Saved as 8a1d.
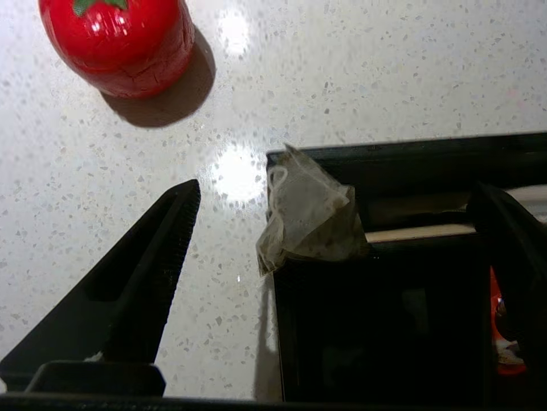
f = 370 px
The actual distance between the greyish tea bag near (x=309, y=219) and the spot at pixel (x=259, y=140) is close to thirteen centimetres.
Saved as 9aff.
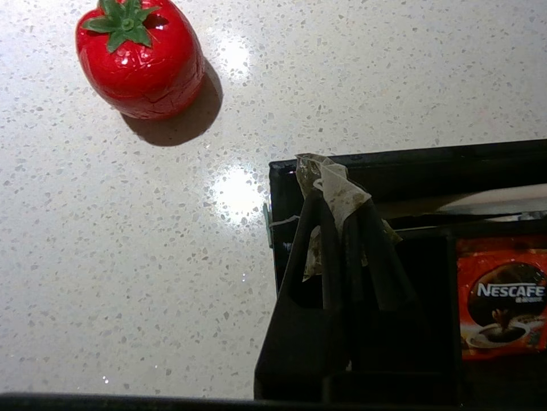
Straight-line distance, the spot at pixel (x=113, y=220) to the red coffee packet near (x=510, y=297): twenty-six centimetres.
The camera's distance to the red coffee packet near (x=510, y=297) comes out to nineteen centimetres.
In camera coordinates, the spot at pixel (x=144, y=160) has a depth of twenty-seven centimetres.
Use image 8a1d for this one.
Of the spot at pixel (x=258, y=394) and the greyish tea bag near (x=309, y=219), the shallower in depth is the greyish tea bag near (x=309, y=219).
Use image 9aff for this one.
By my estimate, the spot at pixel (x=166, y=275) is twenty-six centimetres from the camera.
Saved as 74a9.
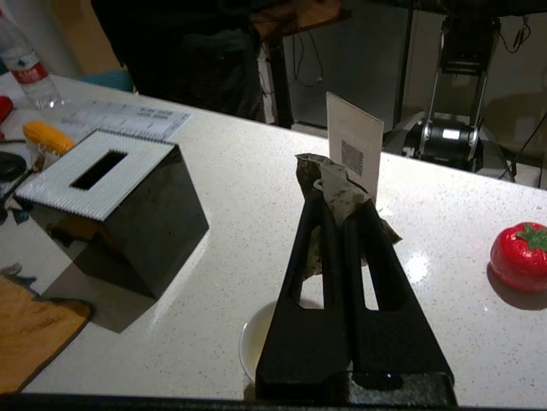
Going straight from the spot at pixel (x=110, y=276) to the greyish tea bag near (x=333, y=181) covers forty-six centimetres.
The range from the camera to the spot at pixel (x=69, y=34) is two hundred forty-five centimetres.
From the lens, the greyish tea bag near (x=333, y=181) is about eleven centimetres away.
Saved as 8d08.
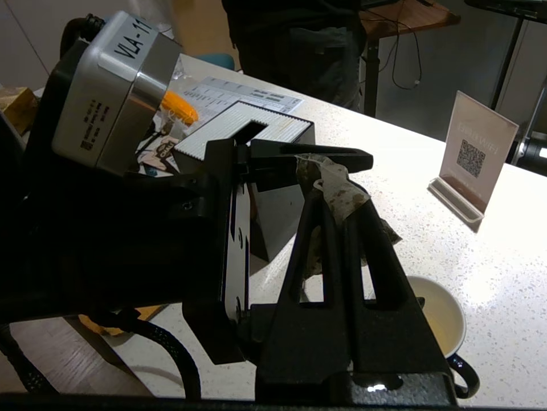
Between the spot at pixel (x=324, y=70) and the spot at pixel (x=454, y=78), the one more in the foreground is the spot at pixel (x=324, y=70).
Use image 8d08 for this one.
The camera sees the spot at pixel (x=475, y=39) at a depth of one hundred forty-three centimetres.
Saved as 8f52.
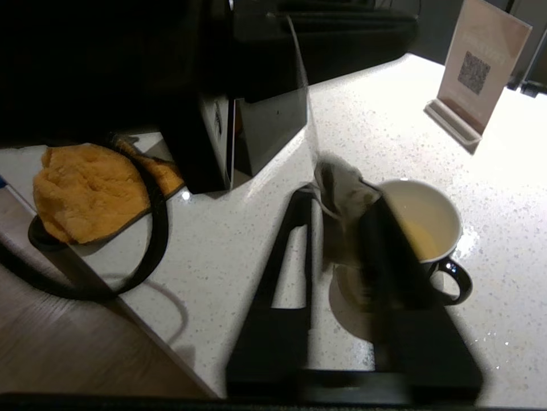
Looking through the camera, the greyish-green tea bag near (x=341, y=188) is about eleven centimetres away.
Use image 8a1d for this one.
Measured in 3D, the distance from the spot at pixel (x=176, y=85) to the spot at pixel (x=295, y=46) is eight centimetres.
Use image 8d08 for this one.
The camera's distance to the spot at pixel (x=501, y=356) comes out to thirty-eight centimetres.
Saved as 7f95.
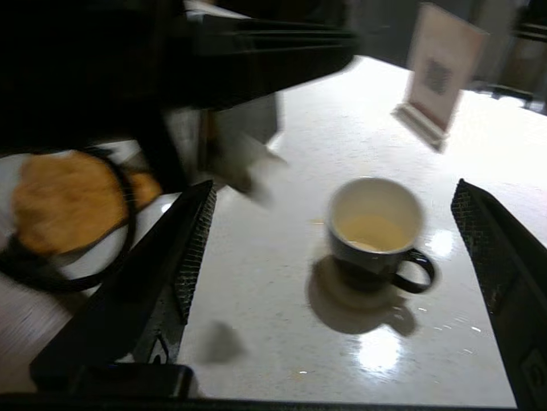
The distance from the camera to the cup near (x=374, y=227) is thirty-eight centimetres.
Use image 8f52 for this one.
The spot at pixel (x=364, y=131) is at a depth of fifty-two centimetres.
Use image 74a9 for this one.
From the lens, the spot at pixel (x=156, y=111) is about eighty-one centimetres away.
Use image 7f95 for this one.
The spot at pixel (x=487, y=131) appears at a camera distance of fifty-three centimetres.
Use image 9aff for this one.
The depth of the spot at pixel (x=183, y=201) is twenty-seven centimetres.
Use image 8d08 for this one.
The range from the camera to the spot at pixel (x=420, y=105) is one hundred eighty-two centimetres.
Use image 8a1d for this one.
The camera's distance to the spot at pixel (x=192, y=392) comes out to twenty-two centimetres.
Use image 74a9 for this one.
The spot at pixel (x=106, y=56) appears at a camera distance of two hundred forty-seven centimetres.
